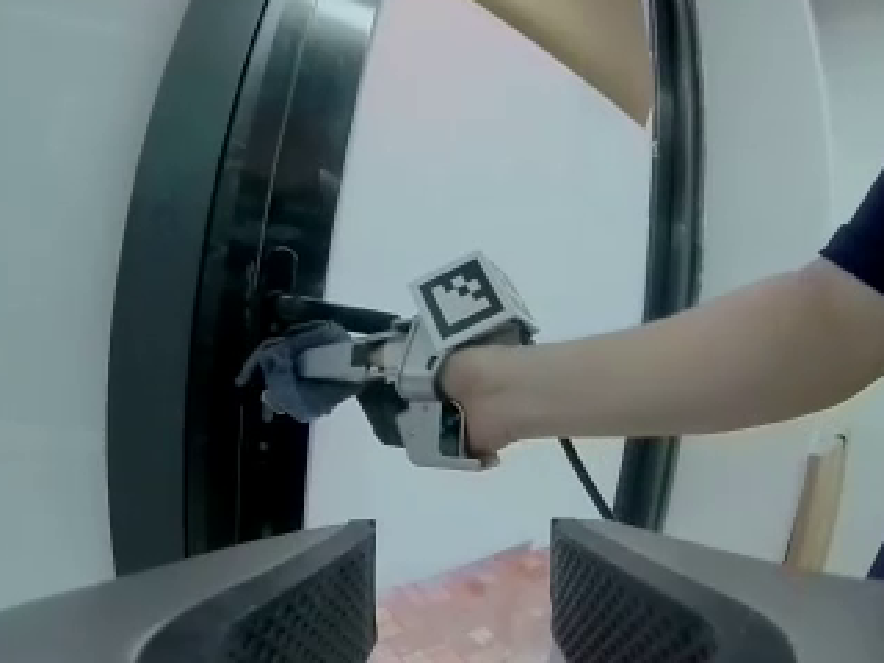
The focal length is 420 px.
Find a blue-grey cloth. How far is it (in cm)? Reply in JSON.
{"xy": [305, 401], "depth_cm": 34.3}
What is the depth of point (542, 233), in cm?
63.5
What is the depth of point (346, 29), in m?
0.383
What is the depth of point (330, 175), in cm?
40.2
